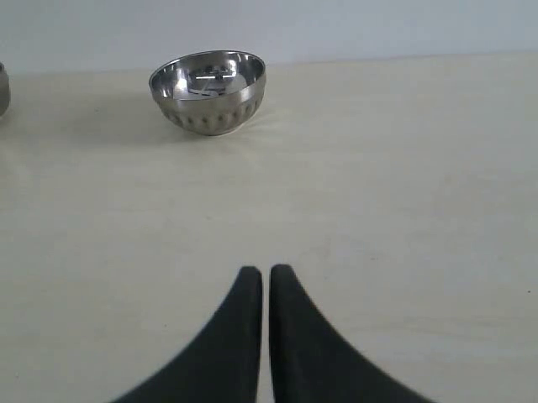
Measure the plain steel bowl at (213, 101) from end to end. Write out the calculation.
Physical size ~ 12.4 cm
Edge pixels: (154, 99), (264, 87)
Size in pixels = sqrt((264 - 154)**2 + (99 - 87)**2) = 111 px
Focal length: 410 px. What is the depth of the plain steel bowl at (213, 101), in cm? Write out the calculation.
Depth = focal length * physical size / size in pixels = 410 * 12.4 / 111 = 45.8 cm
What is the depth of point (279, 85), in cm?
60.0
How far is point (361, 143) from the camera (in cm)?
46.2
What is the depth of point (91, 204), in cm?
41.1
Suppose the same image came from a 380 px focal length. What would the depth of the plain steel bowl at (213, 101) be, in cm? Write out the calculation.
Depth = focal length * physical size / size in pixels = 380 * 12.4 / 111 = 42.5 cm
